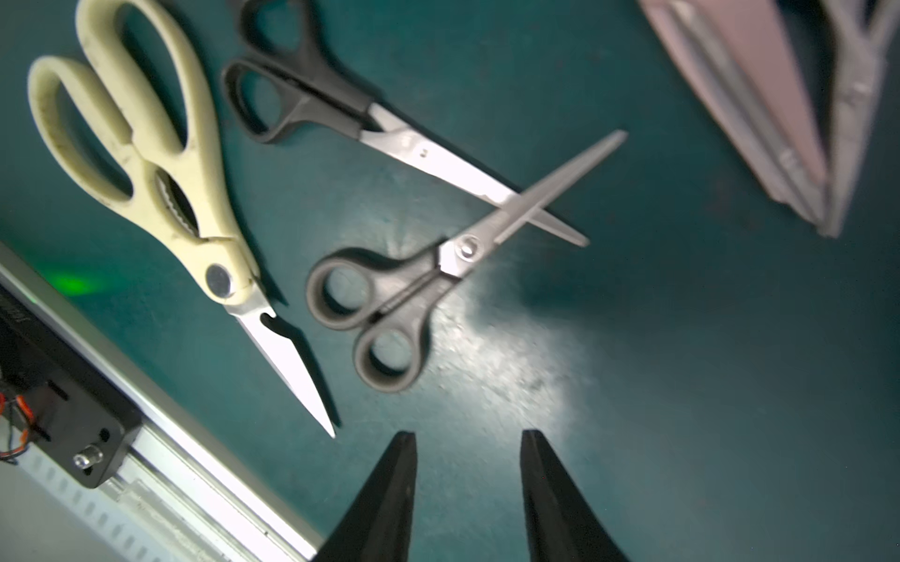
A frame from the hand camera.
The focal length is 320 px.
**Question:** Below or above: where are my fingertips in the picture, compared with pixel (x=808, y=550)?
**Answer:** Above.

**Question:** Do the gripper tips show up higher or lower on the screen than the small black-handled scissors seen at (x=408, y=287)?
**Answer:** Lower.

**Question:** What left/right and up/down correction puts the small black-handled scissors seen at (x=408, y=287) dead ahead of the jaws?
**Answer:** 2.1 centimeters left, then 2.4 centimeters up.

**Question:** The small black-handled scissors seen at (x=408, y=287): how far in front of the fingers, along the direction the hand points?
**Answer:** 5.4 centimeters.

